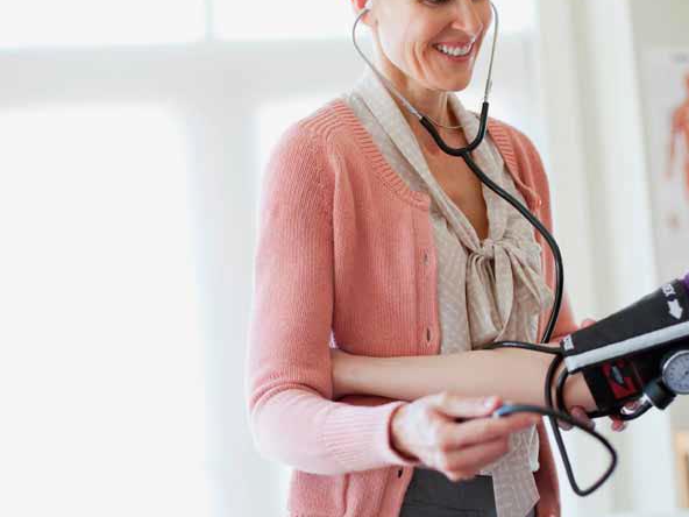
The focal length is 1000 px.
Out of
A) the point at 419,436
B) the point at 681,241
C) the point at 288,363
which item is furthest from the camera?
the point at 681,241

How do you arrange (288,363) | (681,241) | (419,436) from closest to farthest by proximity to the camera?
(419,436), (288,363), (681,241)

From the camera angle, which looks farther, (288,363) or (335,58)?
(335,58)

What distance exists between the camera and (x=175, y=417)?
127 inches

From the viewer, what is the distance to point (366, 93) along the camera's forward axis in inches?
56.2

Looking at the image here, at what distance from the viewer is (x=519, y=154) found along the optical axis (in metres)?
1.57

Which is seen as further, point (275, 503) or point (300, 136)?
point (275, 503)

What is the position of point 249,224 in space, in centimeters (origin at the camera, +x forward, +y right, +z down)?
(327, -31, -11)

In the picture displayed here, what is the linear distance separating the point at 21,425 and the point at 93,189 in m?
0.77

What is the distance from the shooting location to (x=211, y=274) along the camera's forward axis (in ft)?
10.7

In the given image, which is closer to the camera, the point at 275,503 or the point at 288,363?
the point at 288,363

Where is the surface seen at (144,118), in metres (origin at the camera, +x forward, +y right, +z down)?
(3.26, -0.64, -0.45)

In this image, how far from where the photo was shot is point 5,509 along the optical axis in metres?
3.16

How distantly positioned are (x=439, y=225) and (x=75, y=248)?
2.10m

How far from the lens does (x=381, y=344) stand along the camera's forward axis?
1304mm

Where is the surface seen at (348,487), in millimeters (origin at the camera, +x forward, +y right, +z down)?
(1266, 5, 287)

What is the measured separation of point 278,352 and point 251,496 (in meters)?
2.12

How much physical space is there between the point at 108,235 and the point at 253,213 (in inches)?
18.1

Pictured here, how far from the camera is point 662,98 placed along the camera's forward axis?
3.15 metres

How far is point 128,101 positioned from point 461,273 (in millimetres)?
2153

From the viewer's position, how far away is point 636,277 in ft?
10.5

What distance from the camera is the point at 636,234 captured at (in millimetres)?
3209

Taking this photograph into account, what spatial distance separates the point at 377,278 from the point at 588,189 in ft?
7.35
